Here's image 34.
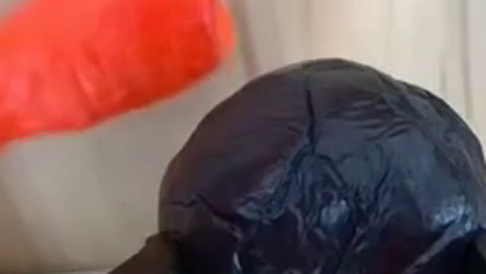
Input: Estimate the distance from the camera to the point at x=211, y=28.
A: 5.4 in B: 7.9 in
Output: A
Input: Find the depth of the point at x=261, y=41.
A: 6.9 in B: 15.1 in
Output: A
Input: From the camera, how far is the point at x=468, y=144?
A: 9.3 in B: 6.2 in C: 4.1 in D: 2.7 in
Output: C
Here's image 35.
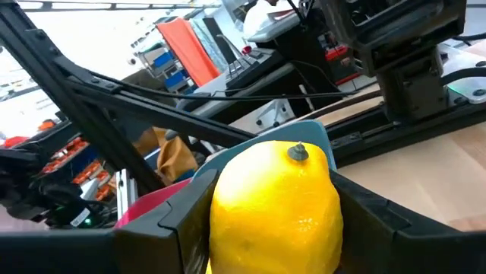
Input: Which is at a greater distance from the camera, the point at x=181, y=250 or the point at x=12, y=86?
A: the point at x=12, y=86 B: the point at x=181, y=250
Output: A
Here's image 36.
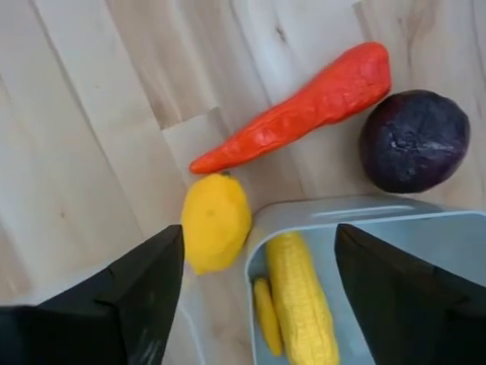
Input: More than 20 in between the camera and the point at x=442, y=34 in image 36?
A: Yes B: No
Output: B
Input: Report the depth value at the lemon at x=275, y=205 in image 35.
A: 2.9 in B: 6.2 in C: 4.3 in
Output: A
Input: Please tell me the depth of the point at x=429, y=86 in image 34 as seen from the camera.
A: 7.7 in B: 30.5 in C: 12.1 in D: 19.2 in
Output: A
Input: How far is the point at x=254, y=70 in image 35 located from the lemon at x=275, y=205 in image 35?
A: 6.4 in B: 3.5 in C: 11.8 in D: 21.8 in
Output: D
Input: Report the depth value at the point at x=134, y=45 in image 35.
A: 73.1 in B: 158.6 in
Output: B
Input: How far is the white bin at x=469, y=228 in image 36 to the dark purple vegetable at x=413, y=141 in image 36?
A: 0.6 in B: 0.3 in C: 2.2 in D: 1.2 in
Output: C
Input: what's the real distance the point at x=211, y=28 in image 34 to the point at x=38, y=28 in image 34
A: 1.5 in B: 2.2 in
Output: A
